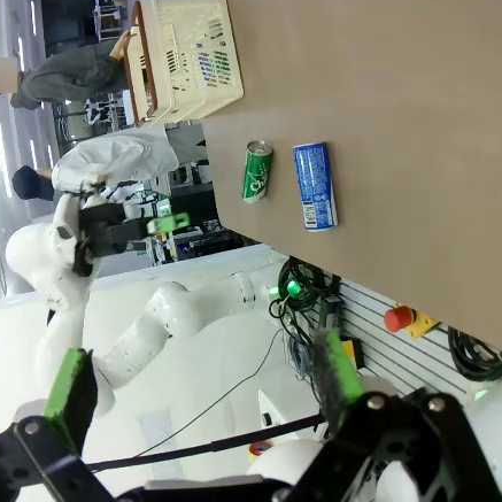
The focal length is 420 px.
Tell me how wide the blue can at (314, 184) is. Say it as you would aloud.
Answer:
Five centimetres
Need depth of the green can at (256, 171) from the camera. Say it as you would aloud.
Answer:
Eighty-three centimetres
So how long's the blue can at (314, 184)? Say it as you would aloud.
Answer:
Thirteen centimetres
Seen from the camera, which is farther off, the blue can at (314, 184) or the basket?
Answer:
The basket
